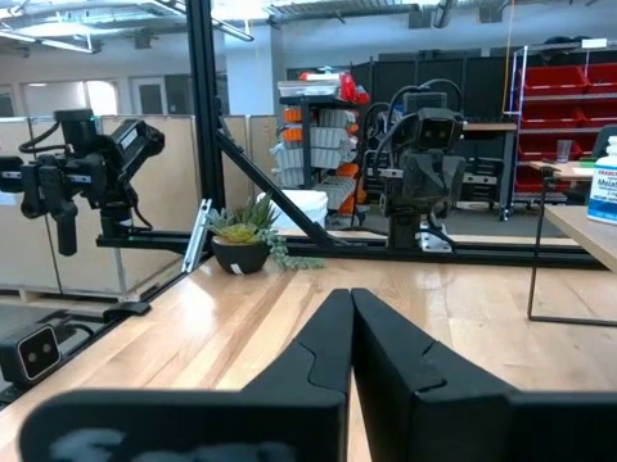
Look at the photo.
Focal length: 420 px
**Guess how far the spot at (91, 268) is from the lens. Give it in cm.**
235.2

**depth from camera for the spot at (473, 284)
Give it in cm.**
63.1

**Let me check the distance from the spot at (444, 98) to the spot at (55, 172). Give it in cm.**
61.7

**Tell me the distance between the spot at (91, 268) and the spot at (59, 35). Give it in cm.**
378.3

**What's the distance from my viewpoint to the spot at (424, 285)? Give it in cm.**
63.1

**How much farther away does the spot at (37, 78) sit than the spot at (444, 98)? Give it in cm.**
432.1

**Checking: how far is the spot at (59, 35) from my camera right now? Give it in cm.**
472.6

